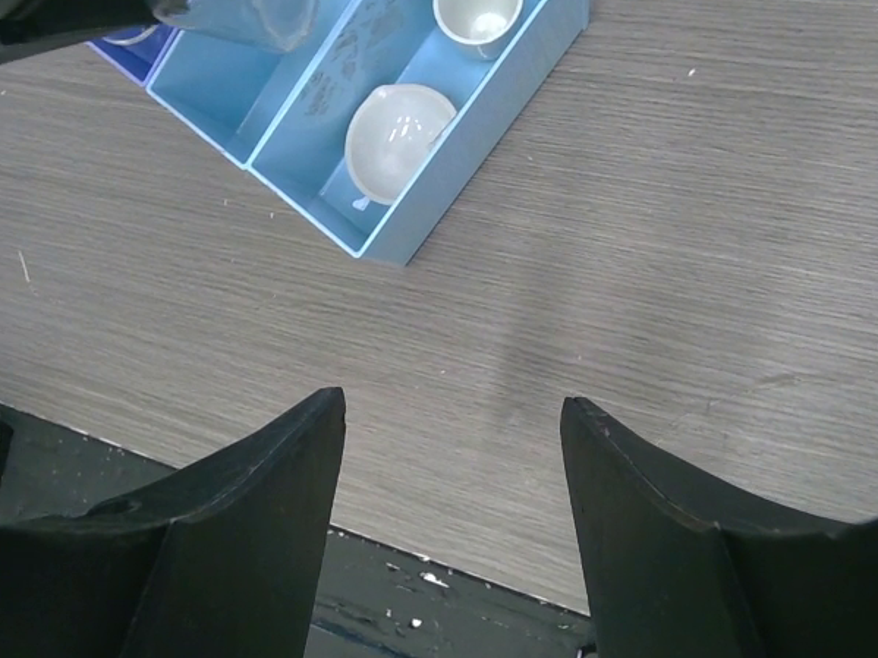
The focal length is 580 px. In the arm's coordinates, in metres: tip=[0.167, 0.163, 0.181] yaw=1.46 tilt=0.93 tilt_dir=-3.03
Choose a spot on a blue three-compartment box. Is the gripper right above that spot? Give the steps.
Blue three-compartment box: pixel (205, 88)
Where the gripper would land: (542, 381)
Error right in the image ≈ -0.179 m
Error up in the image ≈ 0.159 m
Image right, in the arm's axes = (cos(yaw), sin(yaw)) = (cos(1.46), sin(1.46)) = (0.111, 0.994)
Image up, in the arm's axes = (-sin(yaw), cos(yaw)) = (-0.994, 0.111)
Move = error right × image right + error up × image up = -0.179 × (0.111, 0.994) + 0.159 × (-0.994, 0.111) = (-0.178, -0.160) m
Goal = tip + move = (0.167, 0.163) + (-0.178, -0.160) = (-0.011, 0.003) m
Length of the move = √((-0.178)² + (-0.160)²) = 0.239 m
Lined up (within 0.02 m)? 0.239 ≥ 0.02, so no
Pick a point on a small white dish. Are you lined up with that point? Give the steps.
Small white dish: pixel (395, 128)
Where the gripper would land: (542, 381)
Error right in the image ≈ -0.075 m
Error up in the image ≈ 0.134 m
Image right, in the arm's axes = (cos(yaw), sin(yaw)) = (cos(1.46), sin(1.46)) = (0.111, 0.994)
Image up, in the arm's axes = (-sin(yaw), cos(yaw)) = (-0.994, 0.111)
Move = error right × image right + error up × image up = -0.075 × (0.111, 0.994) + 0.134 × (-0.994, 0.111) = (-0.142, -0.060) m
Goal = tip + move = (0.167, 0.163) + (-0.142, -0.060) = (0.025, 0.103) m
Length of the move = √((-0.142)² + (-0.060)²) = 0.154 m
Lined up (within 0.02 m)? 0.154 ≥ 0.02, so no
